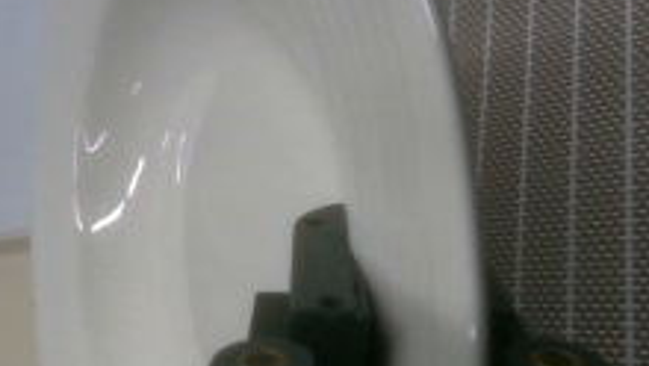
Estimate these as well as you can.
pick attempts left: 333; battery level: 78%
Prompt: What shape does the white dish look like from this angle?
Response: It looks like a long oval, cut off by the edges of the photo.

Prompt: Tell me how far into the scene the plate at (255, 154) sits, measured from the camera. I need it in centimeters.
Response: approximately 17 centimeters

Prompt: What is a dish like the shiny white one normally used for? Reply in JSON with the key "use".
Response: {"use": "serving or holding food"}

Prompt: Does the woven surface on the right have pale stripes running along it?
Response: Yes, it has pale stripes.

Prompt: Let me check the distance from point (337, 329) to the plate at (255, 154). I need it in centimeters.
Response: approximately 10 centimeters

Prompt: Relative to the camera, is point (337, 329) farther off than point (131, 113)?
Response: no

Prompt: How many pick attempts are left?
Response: There are 333 pick attempts left.

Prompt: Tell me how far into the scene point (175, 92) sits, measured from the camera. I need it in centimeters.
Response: approximately 19 centimeters

